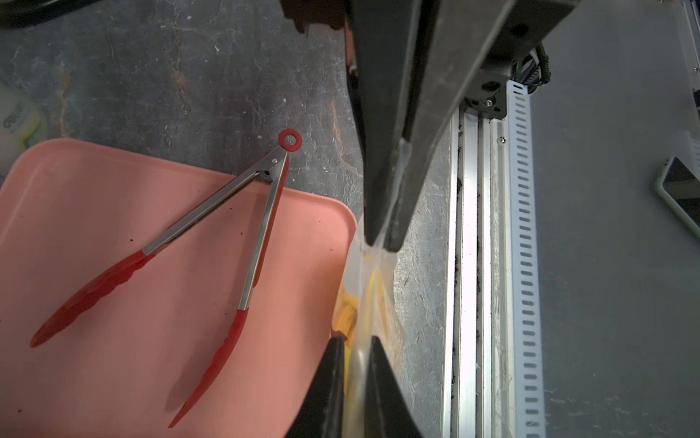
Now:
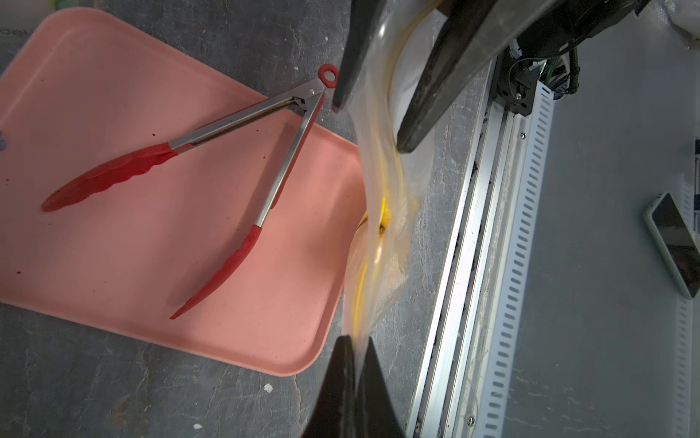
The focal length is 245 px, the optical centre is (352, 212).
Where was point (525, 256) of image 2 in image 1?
[532, 264]
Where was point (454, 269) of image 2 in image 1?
[458, 296]
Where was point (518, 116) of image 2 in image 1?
[494, 121]
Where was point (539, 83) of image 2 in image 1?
[509, 82]
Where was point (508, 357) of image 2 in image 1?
[537, 379]
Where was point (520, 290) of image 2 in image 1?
[534, 302]
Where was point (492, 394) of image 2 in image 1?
[528, 424]
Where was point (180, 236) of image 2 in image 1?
[170, 334]
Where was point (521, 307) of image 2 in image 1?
[540, 320]
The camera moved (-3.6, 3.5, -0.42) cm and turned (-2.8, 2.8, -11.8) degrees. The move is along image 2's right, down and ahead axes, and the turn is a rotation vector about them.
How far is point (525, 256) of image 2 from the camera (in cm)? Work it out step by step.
In image 1: (532, 264)
Lens distortion: small
Corrected for the turn = (532, 264) rotated by (2.8, -2.8, 11.8) degrees = (500, 283)
Disparity in y = 283 - 256 = 27 px
Pixels from centre = 283 - 212 = 71 px
Depth = (focal length * move down - pixels from centre * move ahead) / disparity = (245 * 3.5 - 71 * (-0.42)) / 27 = (857.5 - (-29.82)) / 27 = 887.32 / 27 = 32.9 cm
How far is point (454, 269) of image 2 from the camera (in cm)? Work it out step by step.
In image 1: (458, 296)
Lens distortion: small
Corrected for the turn = (458, 296) rotated by (2.8, -2.8, 11.8) degrees = (425, 299)
Disparity in y = 299 - 269 = 30 px
Pixels from centre = 299 - 212 = 87 px
Depth = (focal length * move down - pixels from centre * move ahead) / disparity = (245 * 3.5 - 87 * (-0.42)) / 30 = (857.5 - (-36.54)) / 30 = 894.04 / 30 = 29.8 cm
